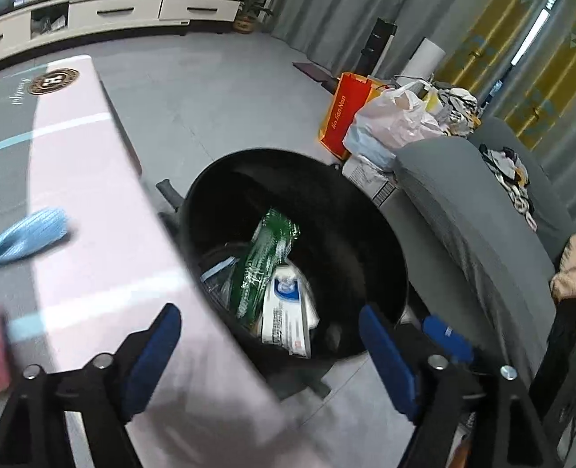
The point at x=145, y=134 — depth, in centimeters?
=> 80.7cm
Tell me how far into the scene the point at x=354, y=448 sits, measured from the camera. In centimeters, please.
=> 51.6cm
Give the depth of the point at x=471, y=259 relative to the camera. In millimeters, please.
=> 518mm
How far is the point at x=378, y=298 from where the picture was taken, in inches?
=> 11.1in
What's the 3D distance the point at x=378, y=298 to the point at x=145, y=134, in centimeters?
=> 89.0cm
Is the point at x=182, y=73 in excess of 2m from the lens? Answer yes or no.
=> no
